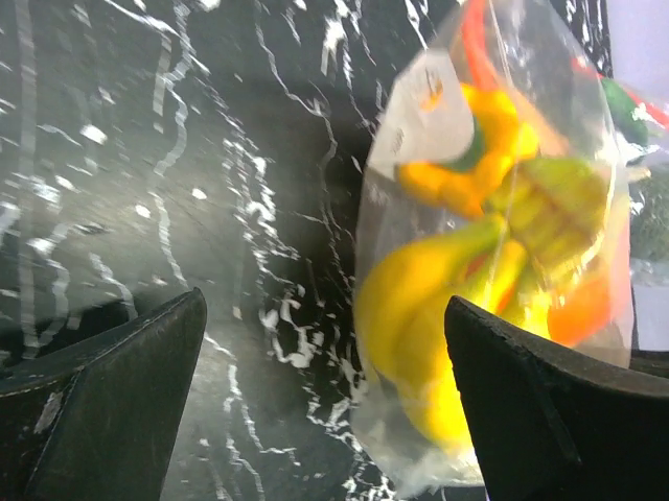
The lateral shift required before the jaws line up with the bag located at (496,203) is 0.07 m to the right.
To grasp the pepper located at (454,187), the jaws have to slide right.
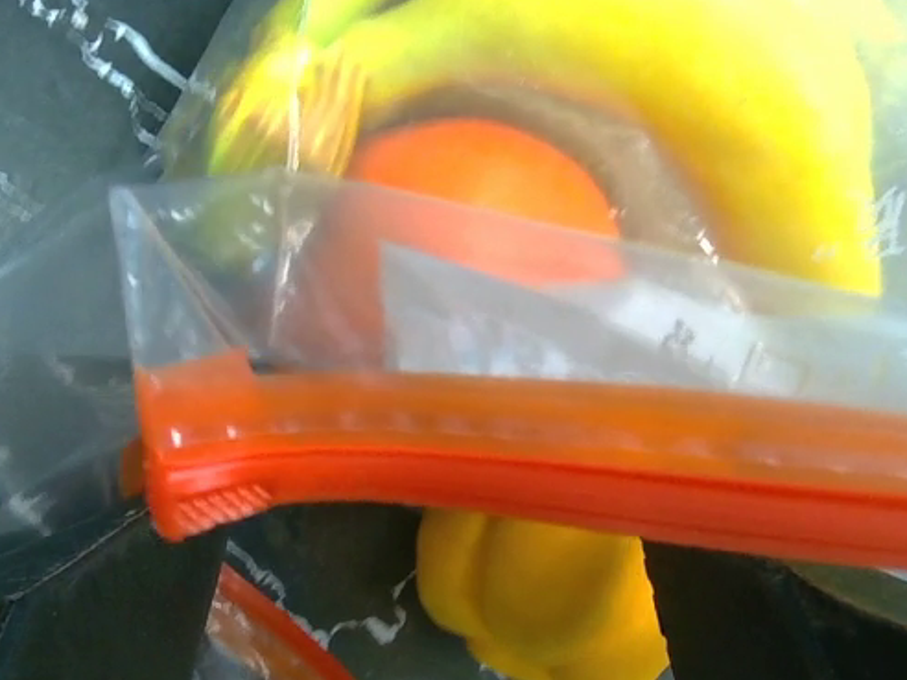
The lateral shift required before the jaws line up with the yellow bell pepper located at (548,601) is 0.03 m to the right.
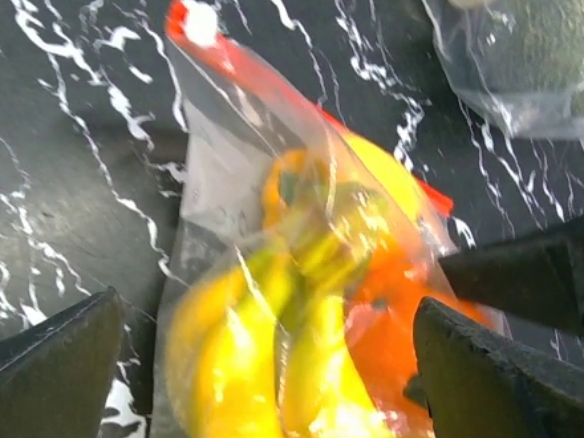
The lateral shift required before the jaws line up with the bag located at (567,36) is 0.19 m to the right.
